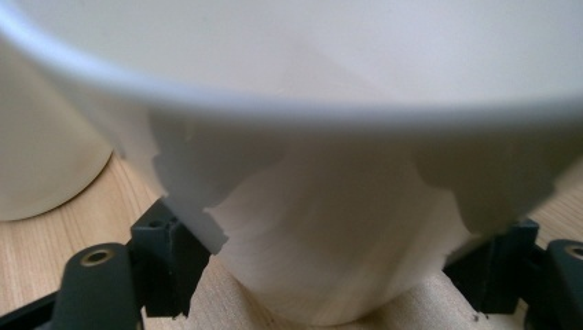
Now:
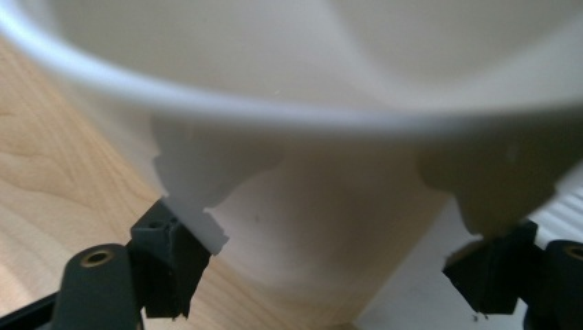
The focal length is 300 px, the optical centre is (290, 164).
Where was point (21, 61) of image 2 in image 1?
out of view
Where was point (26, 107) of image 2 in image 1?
out of view
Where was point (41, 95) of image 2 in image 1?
out of view
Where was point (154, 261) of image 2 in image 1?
on the gripper
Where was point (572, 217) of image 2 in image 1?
out of view
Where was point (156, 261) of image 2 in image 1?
on the gripper
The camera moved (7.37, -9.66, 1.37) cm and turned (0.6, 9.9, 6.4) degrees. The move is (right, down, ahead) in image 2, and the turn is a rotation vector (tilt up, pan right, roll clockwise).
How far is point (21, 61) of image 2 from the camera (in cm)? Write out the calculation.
In image 1: out of view, so can't triangulate
Estimated depth ~ 24.5 cm
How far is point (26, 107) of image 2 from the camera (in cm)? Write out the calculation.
In image 1: out of view, so can't triangulate
Estimated depth ~ 21.5 cm
